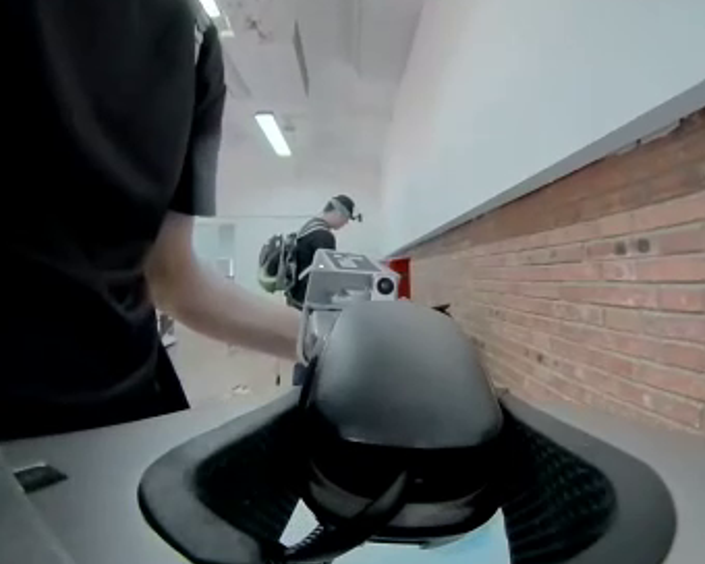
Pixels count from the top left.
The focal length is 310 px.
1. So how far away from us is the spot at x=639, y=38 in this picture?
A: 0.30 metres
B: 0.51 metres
A
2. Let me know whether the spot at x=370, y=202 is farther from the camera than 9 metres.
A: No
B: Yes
A
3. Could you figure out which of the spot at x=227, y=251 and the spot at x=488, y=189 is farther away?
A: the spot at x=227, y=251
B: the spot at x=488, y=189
A
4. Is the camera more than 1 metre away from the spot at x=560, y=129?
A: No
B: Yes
A
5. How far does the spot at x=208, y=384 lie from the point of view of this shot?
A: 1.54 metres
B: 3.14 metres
B
